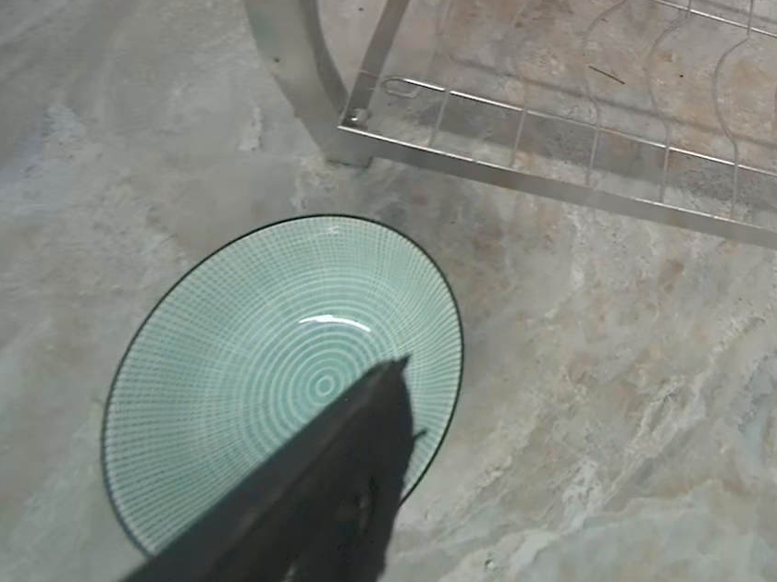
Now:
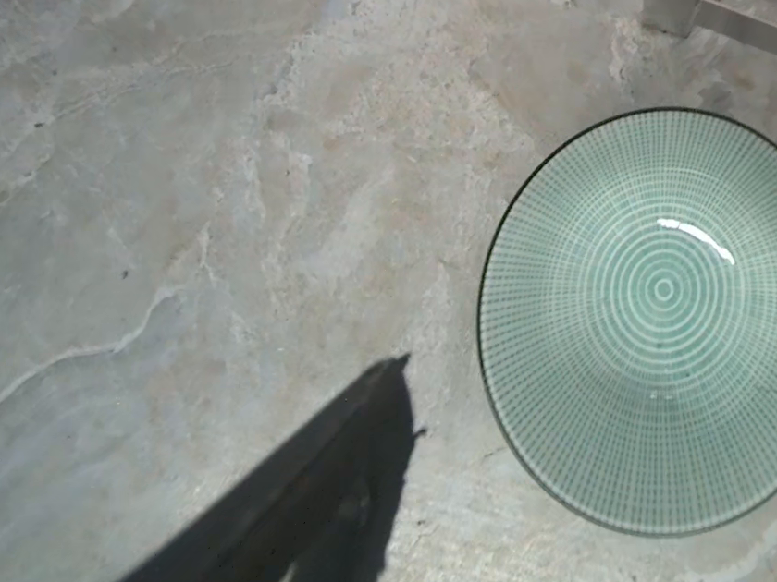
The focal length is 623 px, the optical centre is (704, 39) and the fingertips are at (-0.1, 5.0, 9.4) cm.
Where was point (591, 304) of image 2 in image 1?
[247, 409]
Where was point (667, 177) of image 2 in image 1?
[324, 282]
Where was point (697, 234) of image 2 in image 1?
[359, 330]
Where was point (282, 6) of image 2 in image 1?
out of view
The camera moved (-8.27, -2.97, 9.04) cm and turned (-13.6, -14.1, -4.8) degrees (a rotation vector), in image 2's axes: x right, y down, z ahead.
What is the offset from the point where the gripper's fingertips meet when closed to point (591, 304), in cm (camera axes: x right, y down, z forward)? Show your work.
Same point in image 1: (247, 409)
Lens distortion: small
Without the rotation = (247, 409) rotated by (13.6, 14.1, 4.8) degrees = (461, 174)
Parallax in x = 461 − 591 = -130 px
Pixels from centre = 461 − 704 = -243 px
Depth = (focal length × move right − pixels from centre × move ahead) ÷ parallax = (623 × (-8.27) − (-243) × 9.04) ÷ (-130) = (-5152.21 − (-2196.72)) ÷ (-130) = -2955.49 ÷ (-130) = 22.7 cm
Right of the camera ≈ -4.1 cm
Down from the camera ≈ 9.1 cm
Offset = (right, down, depth) − fingertips = (-4.1, 9.1, 22.7) − (-0.1, 5.0, 9.4) = (-4.0, 4.1, 13.3) cm
If I closed now, would that point be between the fingertips? no
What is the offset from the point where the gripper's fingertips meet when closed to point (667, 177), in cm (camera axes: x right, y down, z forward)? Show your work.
Same point in image 1: (324, 282)
Lens distortion: small
Without the rotation = (324, 282) rotated by (13.6, 14.1, 4.8) degrees = (514, 85)
Parallax in x = 514 − 667 = -153 px
Pixels from centre = 514 − 704 = -190 px
Depth = (focal length × move right − pixels from centre × move ahead) ÷ parallax = (623 × (-8.27) − (-190) × 9.04) ÷ (-153) = (-5152.21 − (-1717.6)) ÷ (-153) = -3434.61 ÷ (-153) = 22.4 cm
Right of the camera ≈ -1.3 cm
Down from the camera ≈ 4.7 cm
Offset = (right, down, depth) − fingertips = (-1.3, 4.7, 22.4) − (-0.1, 5.0, 9.4) = (-1.2, -0.3, 13.0) cm
If I closed now, would that point be between the fingertips? no
